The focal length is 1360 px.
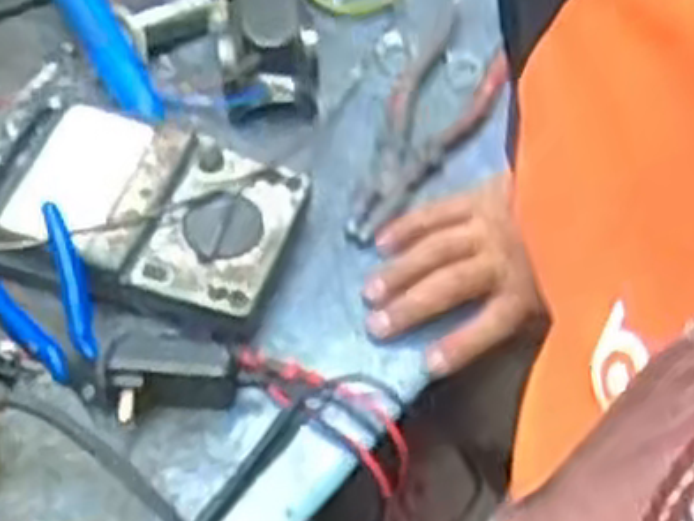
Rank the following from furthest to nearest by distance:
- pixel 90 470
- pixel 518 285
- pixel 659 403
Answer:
pixel 518 285, pixel 90 470, pixel 659 403

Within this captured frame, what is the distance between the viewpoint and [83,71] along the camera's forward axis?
0.90m

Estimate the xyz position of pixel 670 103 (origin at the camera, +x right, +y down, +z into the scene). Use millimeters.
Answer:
(66, -32, 276)

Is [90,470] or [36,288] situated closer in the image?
[90,470]

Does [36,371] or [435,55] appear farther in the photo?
[435,55]

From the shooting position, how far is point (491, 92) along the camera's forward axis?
2.979 feet

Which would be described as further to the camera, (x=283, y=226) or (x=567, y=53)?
(x=283, y=226)

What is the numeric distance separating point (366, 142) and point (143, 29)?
16.6 cm

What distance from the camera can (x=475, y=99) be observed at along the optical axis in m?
0.91

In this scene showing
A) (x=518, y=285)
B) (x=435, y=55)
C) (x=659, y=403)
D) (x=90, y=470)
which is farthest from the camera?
(x=435, y=55)

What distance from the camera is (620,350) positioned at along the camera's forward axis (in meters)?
0.31

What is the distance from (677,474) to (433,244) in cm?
53.5

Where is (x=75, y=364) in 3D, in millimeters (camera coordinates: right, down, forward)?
(-157, 60, 787)

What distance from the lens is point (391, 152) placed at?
0.88 metres

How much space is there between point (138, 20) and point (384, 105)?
0.17 metres

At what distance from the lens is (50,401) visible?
0.76 meters

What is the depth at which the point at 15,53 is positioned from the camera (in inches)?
36.45

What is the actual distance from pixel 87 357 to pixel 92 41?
9.17 inches

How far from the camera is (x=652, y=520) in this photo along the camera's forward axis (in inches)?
11.79

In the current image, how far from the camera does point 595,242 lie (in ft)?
1.04

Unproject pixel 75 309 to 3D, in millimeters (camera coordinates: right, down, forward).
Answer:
(-153, 28, 763)

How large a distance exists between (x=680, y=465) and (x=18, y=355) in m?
0.57

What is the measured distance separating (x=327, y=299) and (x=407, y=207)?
0.282 ft
